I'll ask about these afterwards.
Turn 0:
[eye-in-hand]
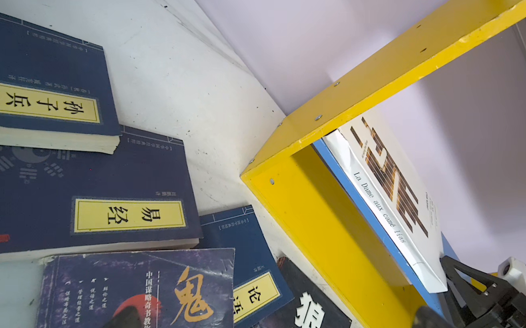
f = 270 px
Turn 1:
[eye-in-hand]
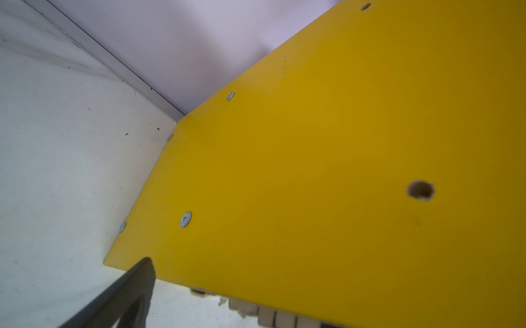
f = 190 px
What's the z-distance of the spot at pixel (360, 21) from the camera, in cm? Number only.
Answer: 12.4
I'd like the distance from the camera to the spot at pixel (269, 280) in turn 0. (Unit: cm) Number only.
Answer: 33.9
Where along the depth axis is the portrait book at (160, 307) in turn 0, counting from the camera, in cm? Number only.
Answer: 24.0
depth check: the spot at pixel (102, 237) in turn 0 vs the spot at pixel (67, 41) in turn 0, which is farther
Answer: spot at pixel (67, 41) in turn 0
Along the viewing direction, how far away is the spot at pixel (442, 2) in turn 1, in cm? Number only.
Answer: 9.1
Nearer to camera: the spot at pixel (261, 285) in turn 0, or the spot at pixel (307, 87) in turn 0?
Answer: spot at pixel (261, 285) in turn 0
